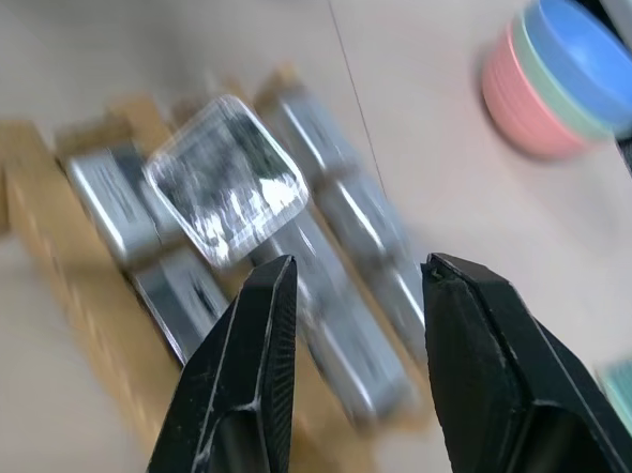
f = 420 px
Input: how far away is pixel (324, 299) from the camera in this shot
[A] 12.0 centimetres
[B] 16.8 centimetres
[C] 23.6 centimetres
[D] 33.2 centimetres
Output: B
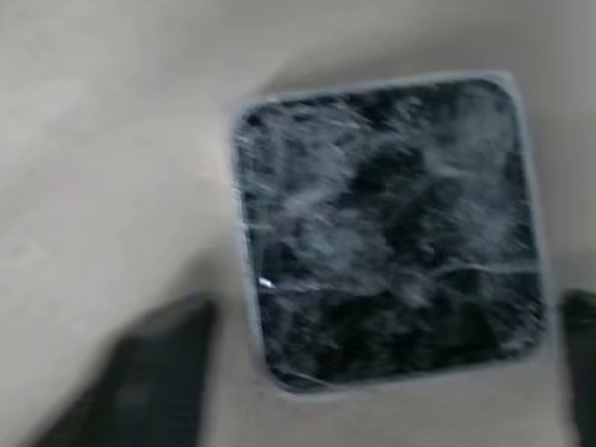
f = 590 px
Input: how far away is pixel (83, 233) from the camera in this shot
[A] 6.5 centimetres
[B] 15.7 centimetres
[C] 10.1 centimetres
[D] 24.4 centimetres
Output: C
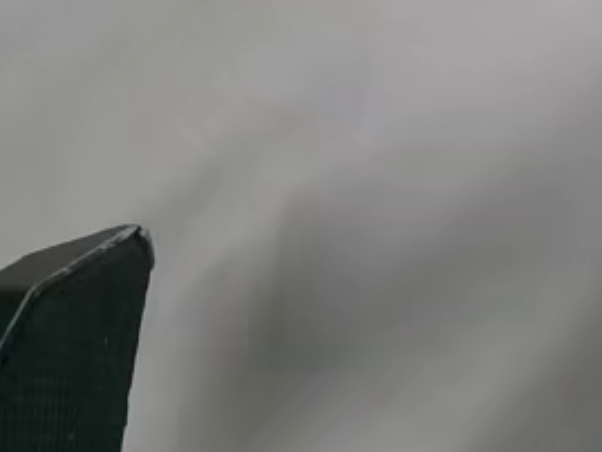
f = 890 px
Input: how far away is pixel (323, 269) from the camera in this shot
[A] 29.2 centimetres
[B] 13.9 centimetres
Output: B
